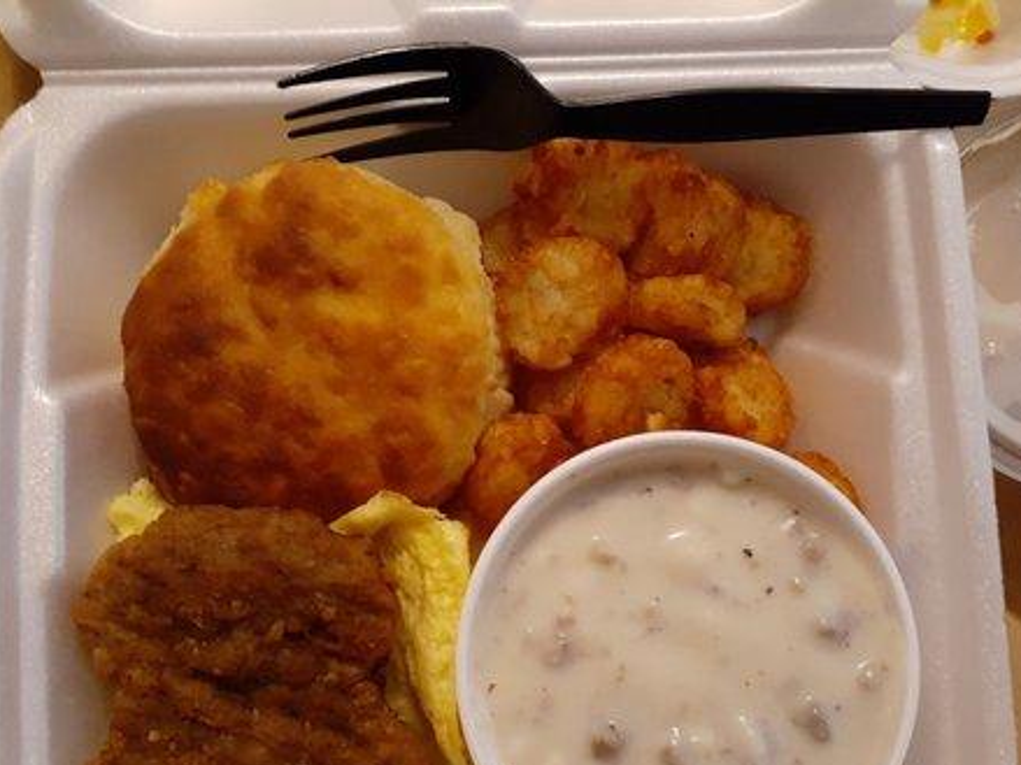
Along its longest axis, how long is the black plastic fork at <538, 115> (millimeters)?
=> 167 millimeters
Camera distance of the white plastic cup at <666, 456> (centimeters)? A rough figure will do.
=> 47 centimeters
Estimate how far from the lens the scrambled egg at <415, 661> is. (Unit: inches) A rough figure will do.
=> 19 inches
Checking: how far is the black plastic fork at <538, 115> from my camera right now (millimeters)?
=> 488 millimeters
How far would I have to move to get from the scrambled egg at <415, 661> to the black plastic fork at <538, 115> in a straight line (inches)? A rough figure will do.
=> 5 inches
